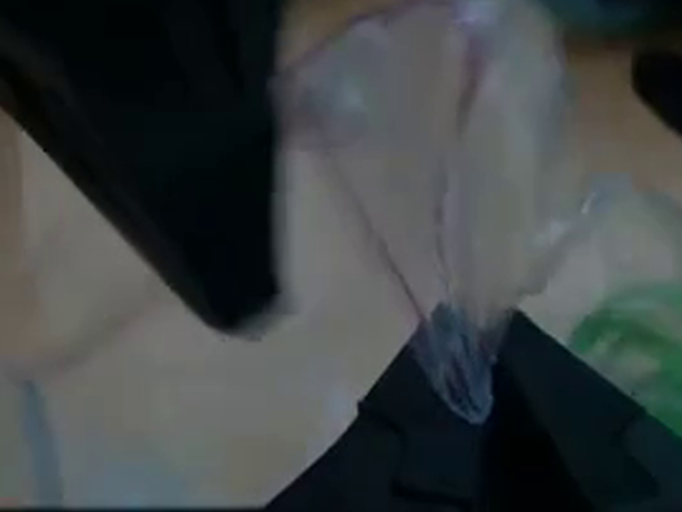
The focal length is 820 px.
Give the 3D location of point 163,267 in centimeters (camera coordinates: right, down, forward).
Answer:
(-2.7, 0.2, 12.9)

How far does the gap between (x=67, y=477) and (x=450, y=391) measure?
0.243 meters

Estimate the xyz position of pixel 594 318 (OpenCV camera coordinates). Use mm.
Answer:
(89, 22, 285)

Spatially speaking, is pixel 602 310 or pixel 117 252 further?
pixel 117 252

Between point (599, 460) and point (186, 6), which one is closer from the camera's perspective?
point (599, 460)

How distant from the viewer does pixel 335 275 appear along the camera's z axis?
318 mm

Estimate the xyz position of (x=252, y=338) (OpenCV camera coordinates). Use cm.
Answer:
(-3.2, 3.0, 30.9)

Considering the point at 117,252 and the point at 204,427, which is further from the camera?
the point at 117,252

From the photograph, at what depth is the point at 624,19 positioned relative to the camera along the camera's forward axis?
13.77 inches

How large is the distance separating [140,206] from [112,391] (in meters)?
0.202

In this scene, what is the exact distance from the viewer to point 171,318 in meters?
0.319

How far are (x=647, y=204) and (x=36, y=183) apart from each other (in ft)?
0.853

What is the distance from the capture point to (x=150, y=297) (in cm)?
32.6

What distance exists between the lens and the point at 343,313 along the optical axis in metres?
0.309

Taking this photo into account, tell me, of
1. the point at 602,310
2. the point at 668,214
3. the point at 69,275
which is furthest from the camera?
the point at 69,275

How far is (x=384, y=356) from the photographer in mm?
296

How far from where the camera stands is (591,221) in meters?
0.311

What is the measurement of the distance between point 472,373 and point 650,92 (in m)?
0.295

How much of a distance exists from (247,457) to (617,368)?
0.420 feet

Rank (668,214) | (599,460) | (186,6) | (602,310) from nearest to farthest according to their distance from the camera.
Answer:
(599,460) → (186,6) → (602,310) → (668,214)

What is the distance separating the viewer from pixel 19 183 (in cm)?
37.2

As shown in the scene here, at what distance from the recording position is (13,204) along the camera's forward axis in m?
0.366

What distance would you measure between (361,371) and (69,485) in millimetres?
105
